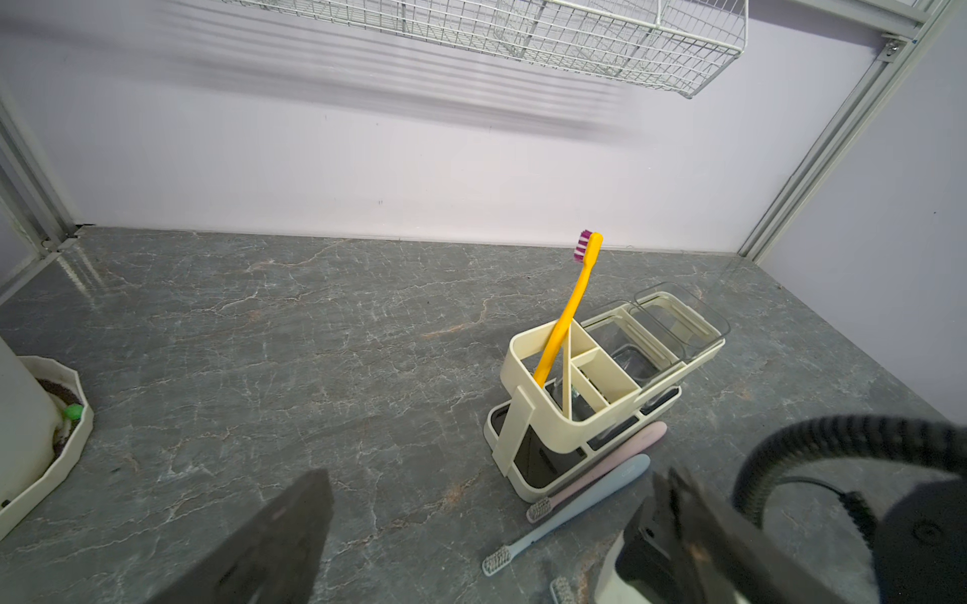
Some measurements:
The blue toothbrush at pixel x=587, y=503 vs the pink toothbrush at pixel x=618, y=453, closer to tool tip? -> The blue toothbrush.
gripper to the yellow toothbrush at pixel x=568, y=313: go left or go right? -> Right.
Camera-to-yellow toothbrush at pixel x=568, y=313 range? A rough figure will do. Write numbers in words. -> Twenty-eight centimetres.
